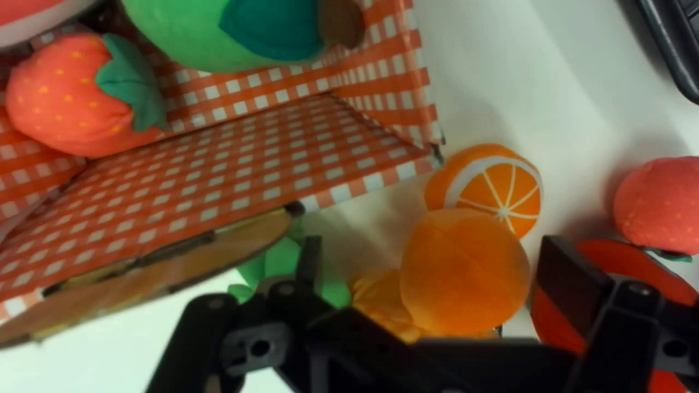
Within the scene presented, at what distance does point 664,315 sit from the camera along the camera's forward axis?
10.8 centimetres

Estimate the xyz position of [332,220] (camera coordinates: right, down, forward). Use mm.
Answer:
(-10, 13, 226)

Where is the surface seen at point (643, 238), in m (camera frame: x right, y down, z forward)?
(0.155, 0.021, 0.212)

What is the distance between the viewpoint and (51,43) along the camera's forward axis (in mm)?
168

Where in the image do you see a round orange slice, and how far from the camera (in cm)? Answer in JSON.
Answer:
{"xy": [514, 191], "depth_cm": 18.1}

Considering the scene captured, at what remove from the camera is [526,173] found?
0.601 feet

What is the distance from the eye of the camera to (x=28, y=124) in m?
0.171

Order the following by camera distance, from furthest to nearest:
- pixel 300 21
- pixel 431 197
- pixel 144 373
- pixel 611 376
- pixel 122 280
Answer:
pixel 144 373 > pixel 431 197 > pixel 300 21 > pixel 122 280 > pixel 611 376

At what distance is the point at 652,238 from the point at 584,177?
4.6cm

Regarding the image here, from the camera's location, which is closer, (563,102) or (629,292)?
(629,292)

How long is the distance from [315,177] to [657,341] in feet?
0.314

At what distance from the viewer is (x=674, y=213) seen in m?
0.199

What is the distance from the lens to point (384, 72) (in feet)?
0.428

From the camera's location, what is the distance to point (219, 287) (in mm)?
229

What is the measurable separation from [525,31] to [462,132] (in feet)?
0.195

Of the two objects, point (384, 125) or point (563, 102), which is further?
point (563, 102)

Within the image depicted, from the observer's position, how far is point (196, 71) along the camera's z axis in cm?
19.8

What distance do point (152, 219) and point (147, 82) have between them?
3.29 inches
